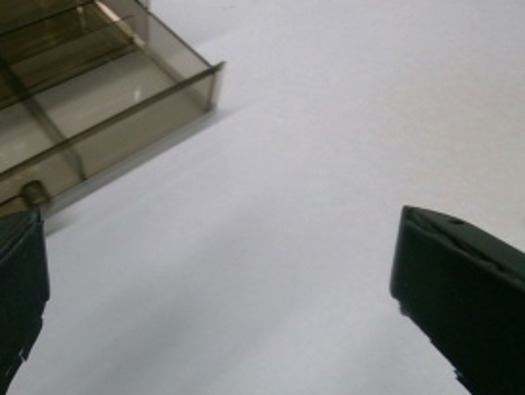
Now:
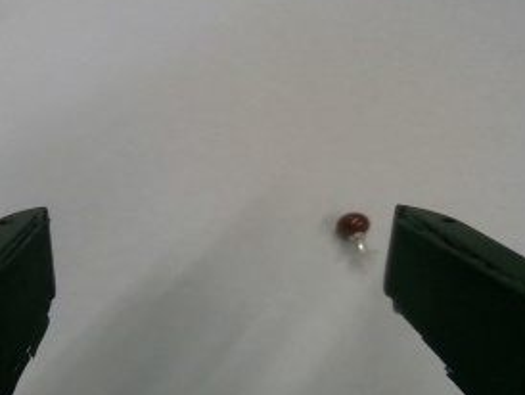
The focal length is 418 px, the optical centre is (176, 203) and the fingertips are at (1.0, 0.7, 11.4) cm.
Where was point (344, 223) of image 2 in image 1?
out of view
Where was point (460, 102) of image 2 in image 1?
out of view
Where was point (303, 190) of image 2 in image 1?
[507, 192]
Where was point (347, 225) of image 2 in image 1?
out of view
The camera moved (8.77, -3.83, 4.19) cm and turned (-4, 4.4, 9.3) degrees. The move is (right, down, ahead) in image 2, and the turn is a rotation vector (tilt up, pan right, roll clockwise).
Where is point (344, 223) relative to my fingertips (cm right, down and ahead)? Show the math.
In image 1: out of view, so can't triangulate
Estimated depth ≈ 14.8 cm
Right of the camera = (x − centre x) × depth ÷ focal length = (344 − 176) × 14.8 ÷ 418 = 5.9 cm
Down from the camera = (y − centre y) × depth ÷ focal length = (223 − 203) × 14.8 ÷ 418 = 0.7 cm
From the fingertips = (right, down, depth) − fingertips = (5.9, 0.7, 14.8) − (1.0, 0.7, 11.4) = (4.9, 0.0, 3.4) cm
Between the fingers? no
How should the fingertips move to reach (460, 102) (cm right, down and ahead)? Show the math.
In image 1: out of view, so can't triangulate
Estimated depth ≈ 18.8 cm
Right of the camera = (x − centre x) × depth ÷ focal length = (460 − 176) × 18.8 ÷ 418 = 12.8 cm
Down from the camera = (y − centre y) × depth ÷ focal length = (102 − 203) × 18.8 ÷ 418 = -4.5 cm
From the fingertips = (right, down, depth) − fingertips = (12.8, -4.5, 18.8) − (1.0, 0.7, 11.4) = (11.8, -5.2, 7.4) cm
Between the fingers? no
